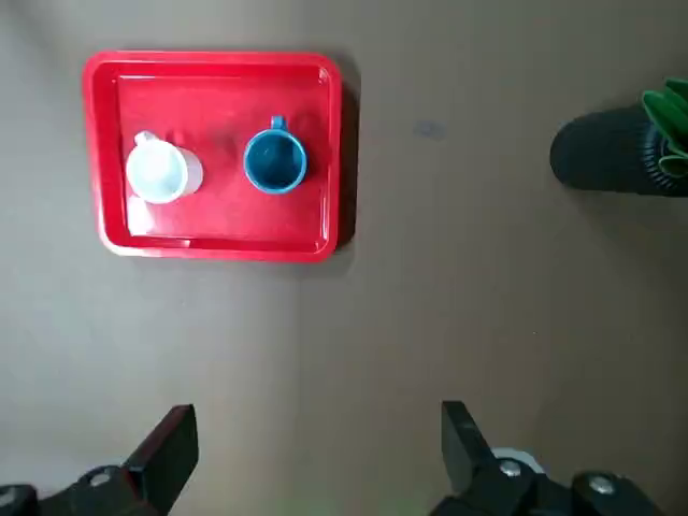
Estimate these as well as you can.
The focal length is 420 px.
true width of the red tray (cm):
35
